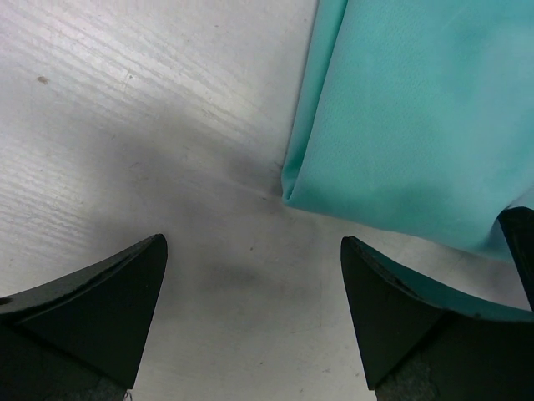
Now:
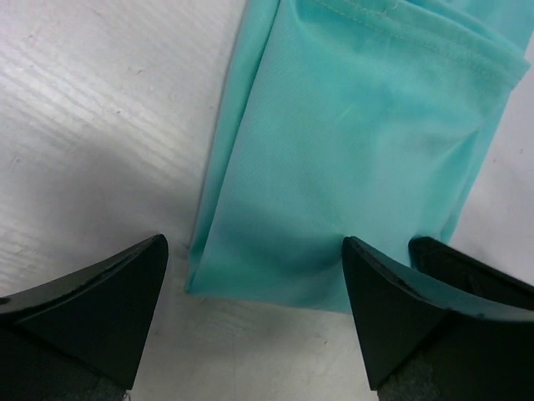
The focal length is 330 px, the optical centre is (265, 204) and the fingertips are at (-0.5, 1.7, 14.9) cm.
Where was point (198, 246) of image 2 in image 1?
[294, 164]
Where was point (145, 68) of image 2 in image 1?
out of view
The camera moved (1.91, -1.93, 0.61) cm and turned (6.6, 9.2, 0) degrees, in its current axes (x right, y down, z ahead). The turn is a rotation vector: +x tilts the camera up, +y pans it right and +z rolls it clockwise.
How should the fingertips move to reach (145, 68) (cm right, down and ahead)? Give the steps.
Match in image 1: out of view, so can't triangulate
Depth ~ 14.1 cm
Right of the camera = (x - centre x) * depth / focal length = (145 - 265) * 14.1 / 330 = -5.1 cm
Down from the camera = (y - centre y) * depth / focal length = (68 - 204) * 14.1 / 330 = -5.8 cm
Offset = (right, down, depth) - fingertips = (-5.1, -5.8, 14.1) - (-0.5, 1.7, 14.9) = (-4.6, -7.5, -0.8) cm
Between the fingers? no
